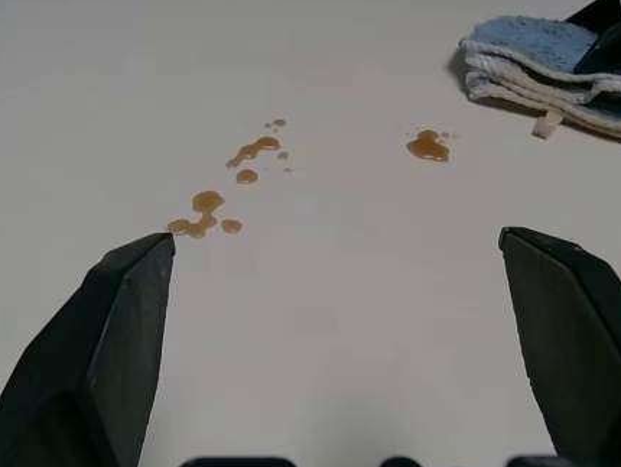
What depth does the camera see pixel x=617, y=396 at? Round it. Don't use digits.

eight centimetres

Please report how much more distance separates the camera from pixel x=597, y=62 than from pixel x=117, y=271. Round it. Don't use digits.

thirty centimetres

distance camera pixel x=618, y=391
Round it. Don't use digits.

eight centimetres

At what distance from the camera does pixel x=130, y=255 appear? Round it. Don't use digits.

eleven centimetres

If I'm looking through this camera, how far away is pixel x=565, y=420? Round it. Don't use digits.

nine centimetres

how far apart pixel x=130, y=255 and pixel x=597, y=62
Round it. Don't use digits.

forty centimetres

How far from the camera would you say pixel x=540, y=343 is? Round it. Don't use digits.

eleven centimetres

